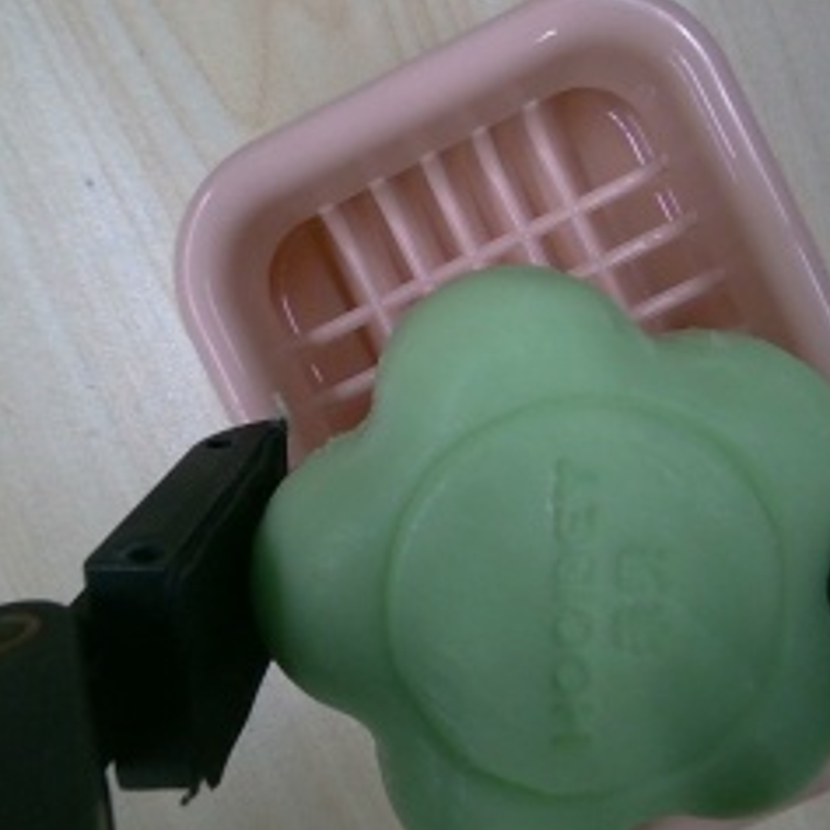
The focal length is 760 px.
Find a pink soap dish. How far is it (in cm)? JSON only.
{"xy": [555, 145], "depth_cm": 12.5}
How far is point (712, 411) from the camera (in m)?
0.069
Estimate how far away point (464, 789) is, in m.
0.070
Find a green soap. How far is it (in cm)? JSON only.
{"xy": [548, 548], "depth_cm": 6.6}
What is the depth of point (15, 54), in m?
0.137
